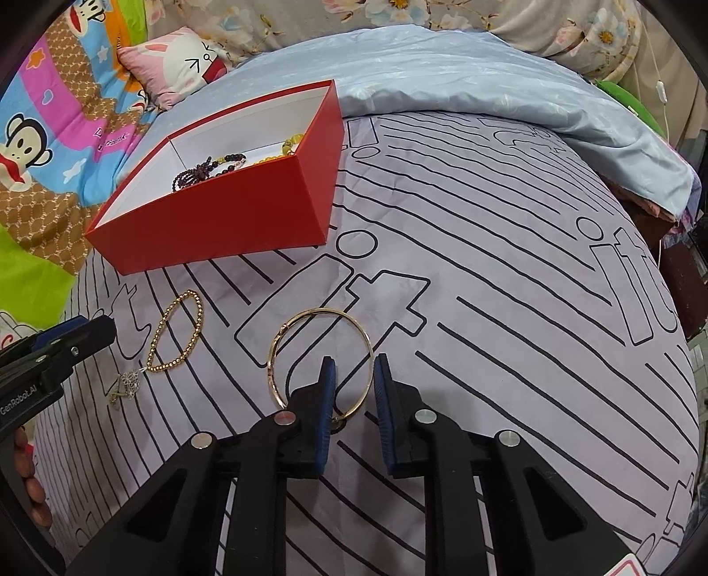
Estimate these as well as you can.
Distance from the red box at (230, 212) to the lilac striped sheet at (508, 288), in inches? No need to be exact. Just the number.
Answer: 7
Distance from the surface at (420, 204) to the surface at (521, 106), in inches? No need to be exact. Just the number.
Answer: 10
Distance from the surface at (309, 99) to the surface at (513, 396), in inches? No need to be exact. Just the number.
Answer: 12
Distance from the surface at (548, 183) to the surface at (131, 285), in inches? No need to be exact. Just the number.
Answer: 15
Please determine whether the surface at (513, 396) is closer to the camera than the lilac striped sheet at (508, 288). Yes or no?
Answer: Yes.
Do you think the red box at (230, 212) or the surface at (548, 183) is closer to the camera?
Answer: red box at (230, 212)
